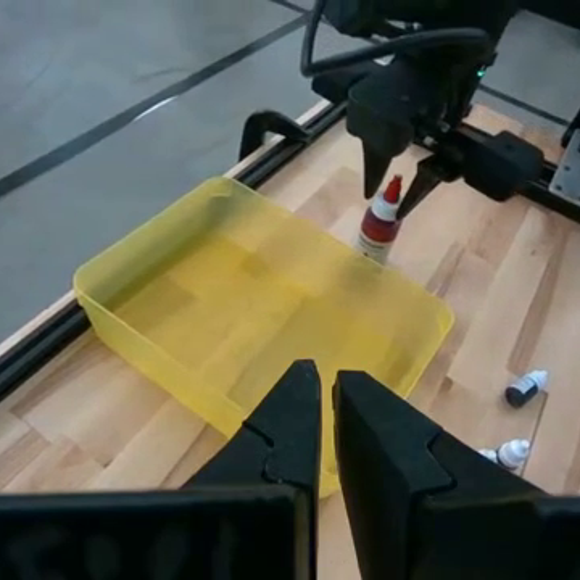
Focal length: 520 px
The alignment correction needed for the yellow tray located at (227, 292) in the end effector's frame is 0.065 meters left and 0.109 meters down.
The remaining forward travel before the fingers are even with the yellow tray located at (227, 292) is 0.364 meters.
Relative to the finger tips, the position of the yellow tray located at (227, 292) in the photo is higher.
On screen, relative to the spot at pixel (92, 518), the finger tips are higher.
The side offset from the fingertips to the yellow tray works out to 0.065 meters left.
